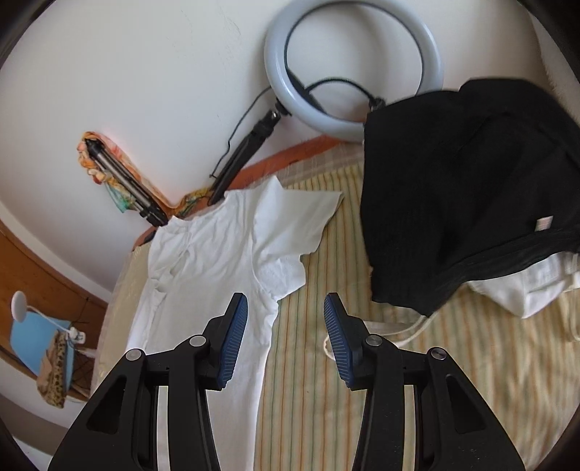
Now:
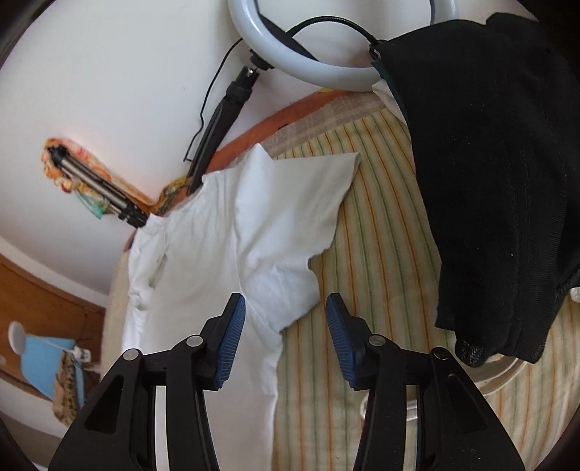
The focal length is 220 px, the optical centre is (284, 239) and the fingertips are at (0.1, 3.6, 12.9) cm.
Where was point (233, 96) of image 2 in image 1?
[258, 133]
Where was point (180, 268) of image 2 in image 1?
[201, 261]
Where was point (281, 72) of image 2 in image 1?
[298, 119]
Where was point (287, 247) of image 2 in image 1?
[288, 249]
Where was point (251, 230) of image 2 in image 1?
[264, 236]
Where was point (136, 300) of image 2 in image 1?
[155, 284]
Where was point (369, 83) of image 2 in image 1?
[361, 137]
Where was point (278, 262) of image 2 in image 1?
[282, 256]
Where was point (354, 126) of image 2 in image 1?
[344, 171]
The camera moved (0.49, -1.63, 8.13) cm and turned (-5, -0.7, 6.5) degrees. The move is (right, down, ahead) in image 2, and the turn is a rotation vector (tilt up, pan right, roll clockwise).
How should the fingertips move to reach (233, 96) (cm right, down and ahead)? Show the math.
In image 1: (258, 133)
Lens distortion: too large to triangulate
Depth ≈ 21.8 cm
Right of the camera ≈ -6.0 cm
Down from the camera ≈ -17.1 cm
From the fingertips = (right, down, depth) - fingertips = (-6.0, -17.1, 21.8) - (0.1, 3.6, 12.9) = (-6.1, -20.7, 8.9) cm
Between the fingers? no
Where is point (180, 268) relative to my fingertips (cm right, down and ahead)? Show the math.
In image 1: (201, 261)
Lens distortion: too large to triangulate
Depth ≈ 24.3 cm
Right of the camera ≈ -12.5 cm
Down from the camera ≈ 3.4 cm
From the fingertips = (right, down, depth) - fingertips = (-12.5, 3.4, 24.3) - (0.1, 3.6, 12.9) = (-12.6, -0.2, 11.4) cm
Between the fingers? no
